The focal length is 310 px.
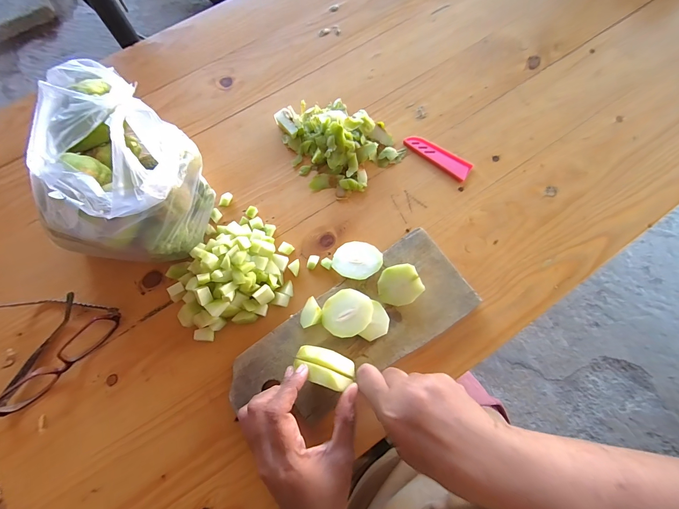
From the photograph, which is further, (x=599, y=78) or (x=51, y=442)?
(x=599, y=78)

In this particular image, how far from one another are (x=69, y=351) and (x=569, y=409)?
4.103 ft

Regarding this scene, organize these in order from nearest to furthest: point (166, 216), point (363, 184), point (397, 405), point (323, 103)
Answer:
point (397, 405) < point (166, 216) < point (363, 184) < point (323, 103)

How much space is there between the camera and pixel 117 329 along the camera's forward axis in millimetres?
331

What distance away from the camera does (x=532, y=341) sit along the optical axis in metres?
1.03

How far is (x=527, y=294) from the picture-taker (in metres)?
0.34

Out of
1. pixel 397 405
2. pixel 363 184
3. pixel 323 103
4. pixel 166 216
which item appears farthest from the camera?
pixel 323 103

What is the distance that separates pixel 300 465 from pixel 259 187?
294 mm

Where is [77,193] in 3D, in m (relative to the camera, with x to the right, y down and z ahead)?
(-0.210, -0.049, 0.249)

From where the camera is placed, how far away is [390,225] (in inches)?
14.43

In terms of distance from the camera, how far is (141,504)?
0.29 meters

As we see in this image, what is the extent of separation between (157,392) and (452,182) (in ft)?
1.32

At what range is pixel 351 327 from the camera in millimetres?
305

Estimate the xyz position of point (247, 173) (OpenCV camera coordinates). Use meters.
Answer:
(-0.116, -0.102, 0.392)

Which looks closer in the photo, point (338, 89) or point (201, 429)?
point (201, 429)

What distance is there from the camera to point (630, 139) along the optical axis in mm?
396

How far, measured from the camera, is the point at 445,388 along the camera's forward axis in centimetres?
25.1

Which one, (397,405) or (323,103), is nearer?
(397,405)

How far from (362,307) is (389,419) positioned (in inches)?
4.04

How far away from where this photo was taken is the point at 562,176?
0.39 m

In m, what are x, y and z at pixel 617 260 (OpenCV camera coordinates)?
(0.985, 0.022, 1.099)

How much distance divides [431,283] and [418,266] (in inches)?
0.91

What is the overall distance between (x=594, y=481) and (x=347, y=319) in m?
0.22
